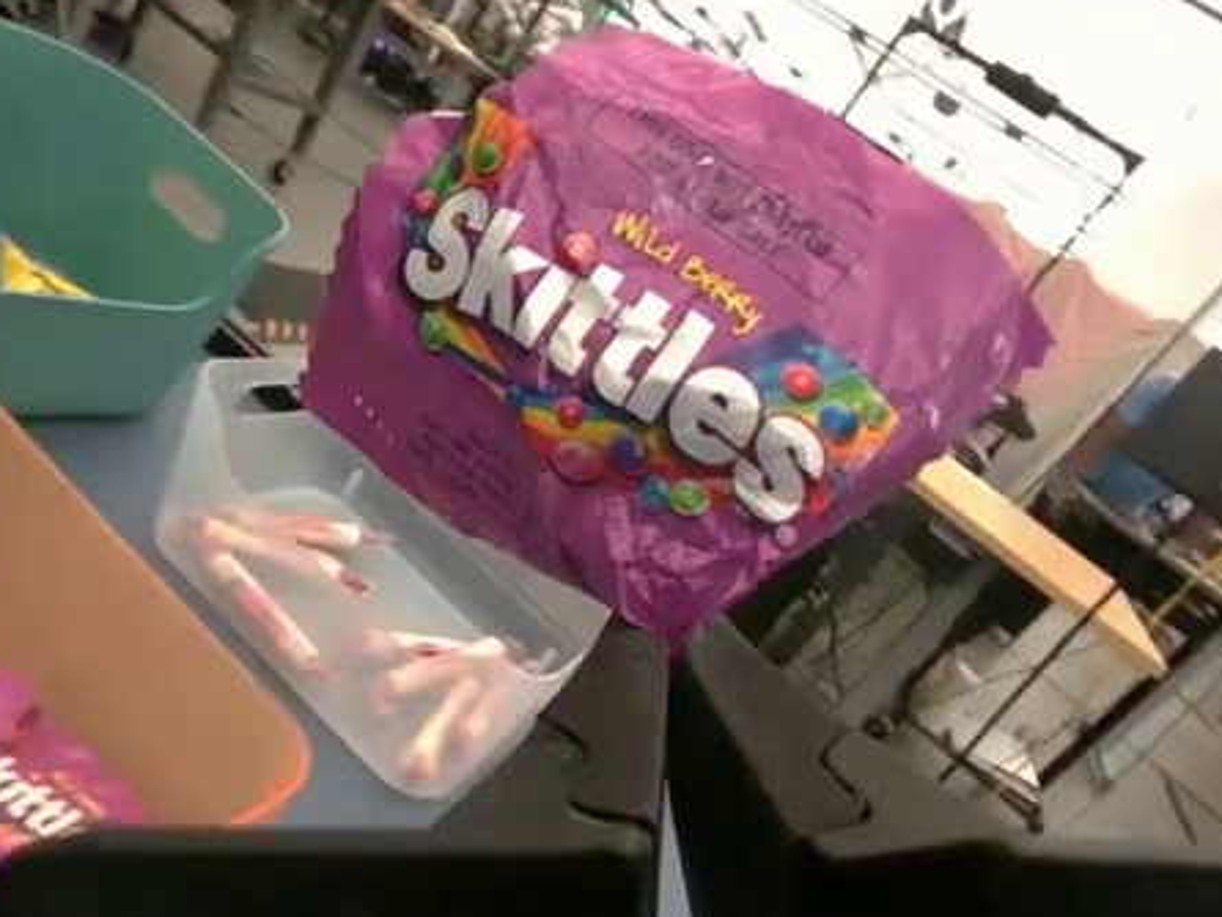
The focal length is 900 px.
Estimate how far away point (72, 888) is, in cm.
3.5
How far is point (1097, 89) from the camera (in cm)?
346.5
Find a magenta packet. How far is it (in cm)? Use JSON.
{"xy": [707, 317], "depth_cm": 10.1}
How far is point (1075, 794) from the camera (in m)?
3.110
